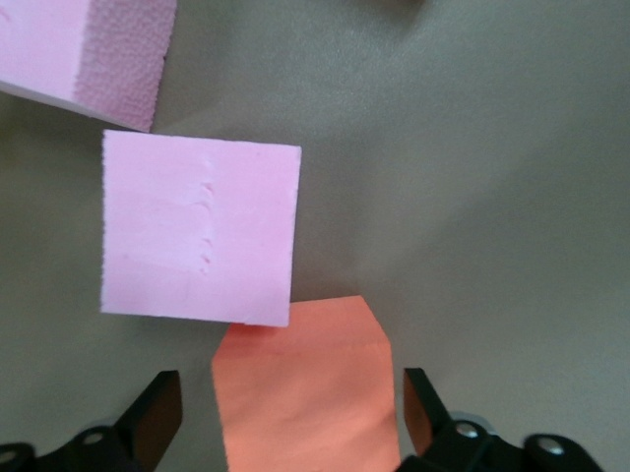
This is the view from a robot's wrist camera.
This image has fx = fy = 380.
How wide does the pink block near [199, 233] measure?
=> 6 cm or so.
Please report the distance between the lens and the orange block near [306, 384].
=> 13 cm from the camera.
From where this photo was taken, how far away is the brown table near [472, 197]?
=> Close to 18 cm.
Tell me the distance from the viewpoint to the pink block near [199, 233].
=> The camera is 12 cm from the pink block near [199, 233].
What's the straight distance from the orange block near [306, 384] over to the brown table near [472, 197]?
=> My estimate is 12 cm.
